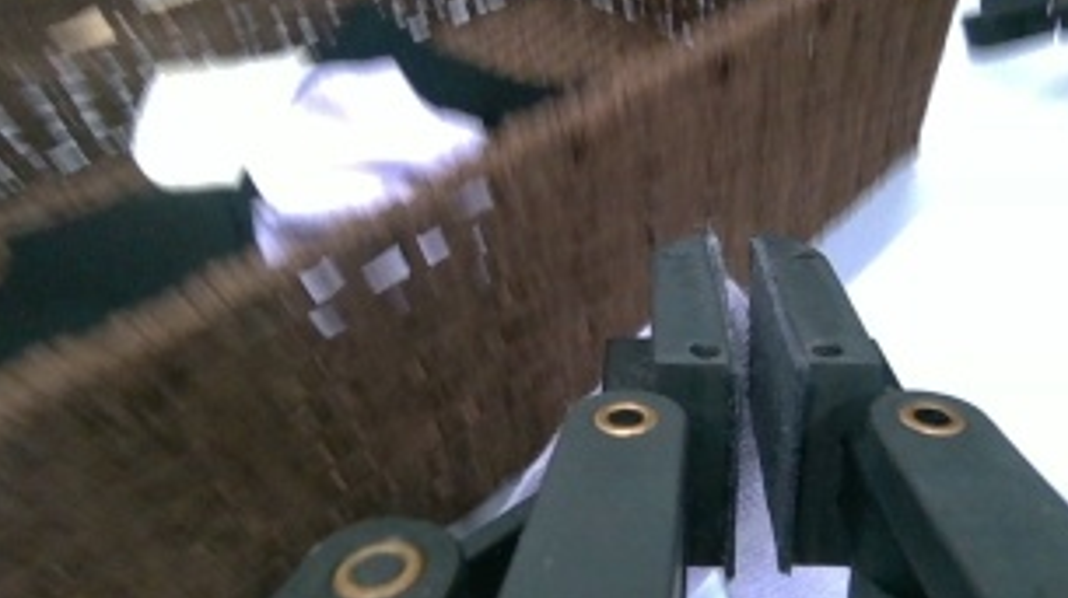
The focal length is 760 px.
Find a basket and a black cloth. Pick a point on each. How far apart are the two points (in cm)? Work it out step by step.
Basket: pixel (327, 389), depth ~ 15.4 cm
Black cloth: pixel (453, 82), depth ~ 34.3 cm
Gap in the image plane ~ 10.8 cm
Depth gap = 34.3 - 15.4 = 18.9 cm
Distance = sqrt(gap in the image plane**2 + depth gap**2) = sqrt(10.8**2 + 18.9**2) = 21.8 cm
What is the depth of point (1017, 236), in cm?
33.1
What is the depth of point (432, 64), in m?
0.343
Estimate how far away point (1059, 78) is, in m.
0.429
